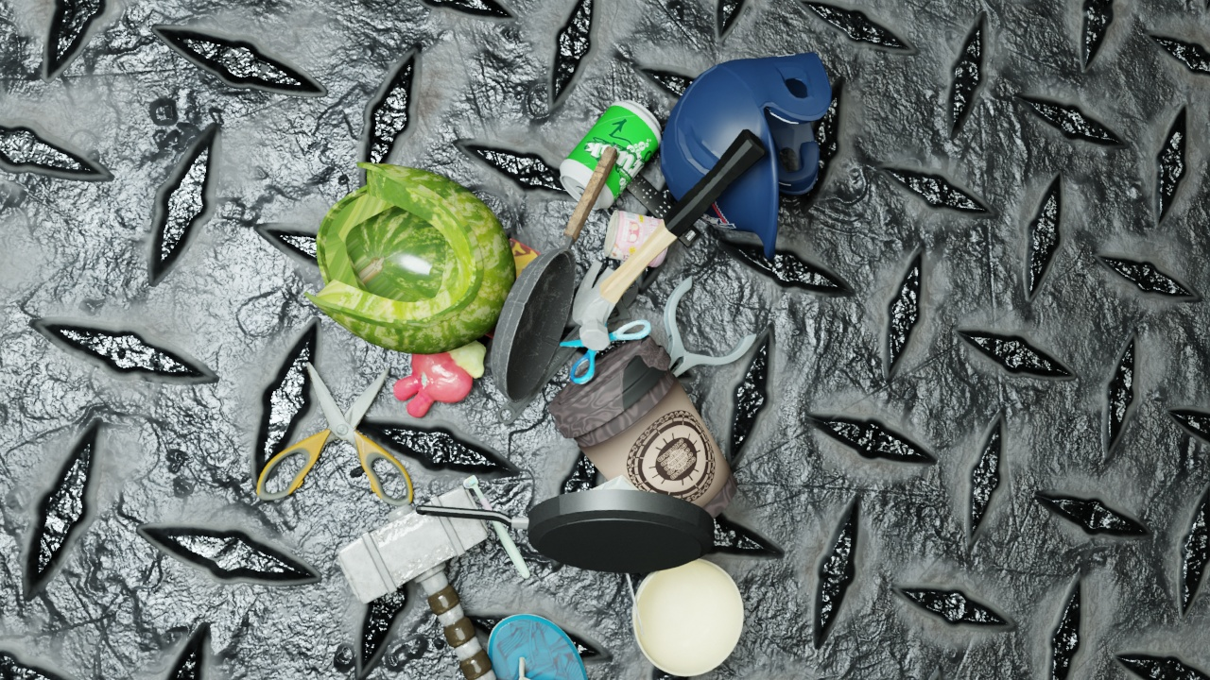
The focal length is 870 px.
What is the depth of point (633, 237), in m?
1.160
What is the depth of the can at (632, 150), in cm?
118.5
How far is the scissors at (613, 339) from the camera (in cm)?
113.4
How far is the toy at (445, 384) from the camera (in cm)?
113.1
